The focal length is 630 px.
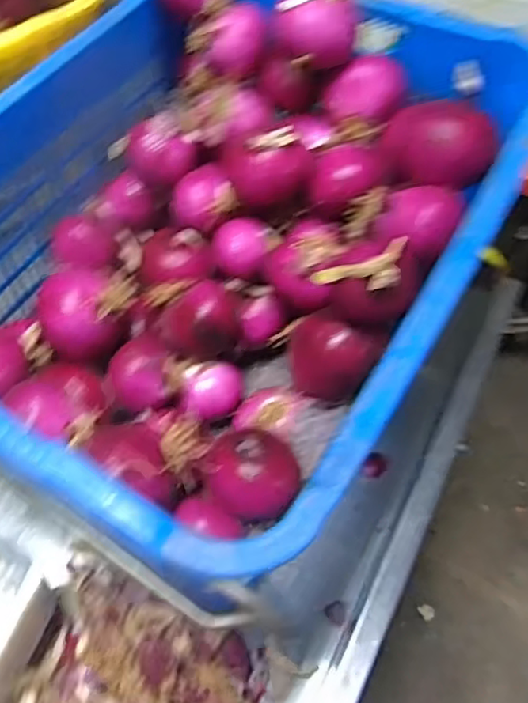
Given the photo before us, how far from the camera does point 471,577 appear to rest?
4.779 feet

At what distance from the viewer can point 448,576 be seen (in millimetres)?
1442

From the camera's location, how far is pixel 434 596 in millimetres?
1427

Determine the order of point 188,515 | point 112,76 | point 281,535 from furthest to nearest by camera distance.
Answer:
point 112,76
point 188,515
point 281,535

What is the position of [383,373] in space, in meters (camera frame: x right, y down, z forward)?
(0.069, 0.011, 0.419)

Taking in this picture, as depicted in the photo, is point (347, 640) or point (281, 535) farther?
point (347, 640)

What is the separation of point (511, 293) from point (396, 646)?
879 mm

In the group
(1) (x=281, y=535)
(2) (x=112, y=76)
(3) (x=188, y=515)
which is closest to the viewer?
(1) (x=281, y=535)

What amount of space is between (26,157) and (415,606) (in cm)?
121.1

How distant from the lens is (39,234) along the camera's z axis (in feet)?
2.200

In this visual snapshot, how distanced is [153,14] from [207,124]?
15.4 cm

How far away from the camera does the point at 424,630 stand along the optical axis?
1.396 metres

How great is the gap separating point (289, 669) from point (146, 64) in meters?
0.657

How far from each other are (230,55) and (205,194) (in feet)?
0.488

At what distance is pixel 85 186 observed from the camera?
71.4cm

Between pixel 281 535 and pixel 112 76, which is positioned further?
pixel 112 76

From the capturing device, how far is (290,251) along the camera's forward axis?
0.615 m

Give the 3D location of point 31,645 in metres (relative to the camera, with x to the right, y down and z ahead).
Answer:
(-0.190, 0.233, 0.488)

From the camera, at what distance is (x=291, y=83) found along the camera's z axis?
671mm

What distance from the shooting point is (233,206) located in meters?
0.656

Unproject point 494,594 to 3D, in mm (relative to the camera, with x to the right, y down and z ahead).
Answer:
(447, 492, 1457)

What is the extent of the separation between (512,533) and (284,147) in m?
1.179

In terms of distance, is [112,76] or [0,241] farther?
[112,76]
